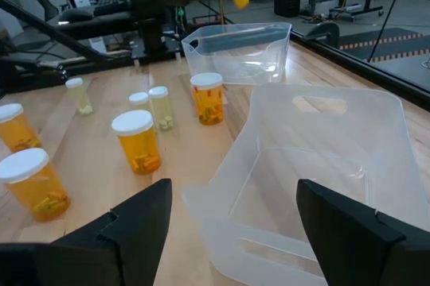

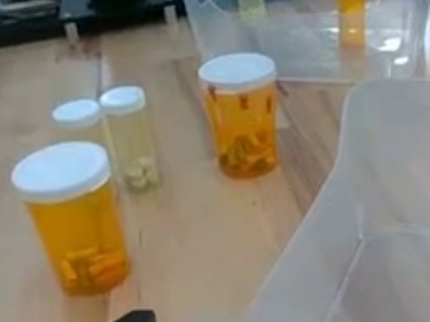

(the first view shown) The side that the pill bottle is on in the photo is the left.
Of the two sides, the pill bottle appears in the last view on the left.
